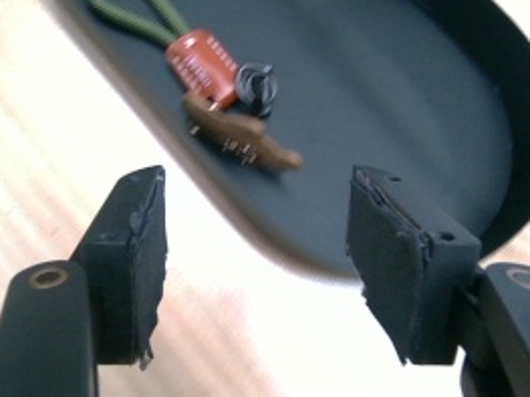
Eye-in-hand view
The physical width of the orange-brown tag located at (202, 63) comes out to 0.025 m.
